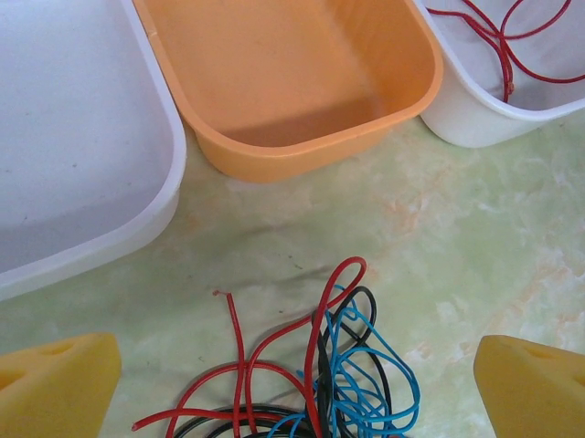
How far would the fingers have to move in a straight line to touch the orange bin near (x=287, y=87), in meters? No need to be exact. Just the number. 0.21
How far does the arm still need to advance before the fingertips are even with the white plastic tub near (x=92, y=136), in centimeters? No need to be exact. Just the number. 16
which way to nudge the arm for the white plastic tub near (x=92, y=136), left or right left
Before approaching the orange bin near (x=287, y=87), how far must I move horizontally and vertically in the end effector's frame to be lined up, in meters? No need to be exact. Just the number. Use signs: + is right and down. [-0.01, -0.03]
